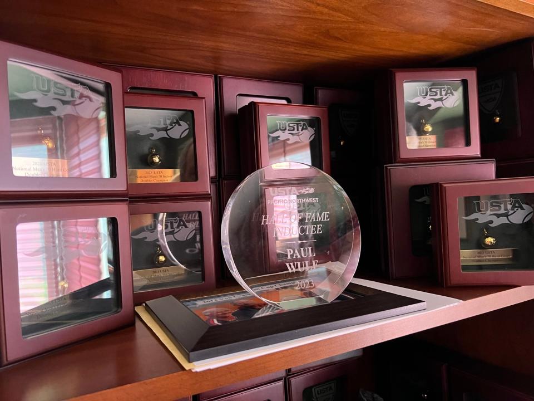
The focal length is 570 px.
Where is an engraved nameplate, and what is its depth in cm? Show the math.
Location: (487, 257)
Endpoints: (460, 257), (513, 255)
Apparent span = √((513 − 460)² + (257 − 255)²) = 53 px
True span ≈ 6.4 cm
Distance = focal length × true span ÷ apparent span = 570 × 6.4 ÷ 53 = 68.8 cm
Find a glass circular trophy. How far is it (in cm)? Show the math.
Location: (291, 235)
Endpoints: (261, 169), (322, 302)
Apparent span = √((322 − 261)² + (302 − 169)²) = 146 px
True span ≈ 14.9 cm
Distance = focal length × true span ÷ apparent span = 570 × 14.9 ÷ 146 = 58.2 cm
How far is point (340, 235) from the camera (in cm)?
60.4
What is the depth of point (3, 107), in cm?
50.0
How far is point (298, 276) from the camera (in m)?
0.592
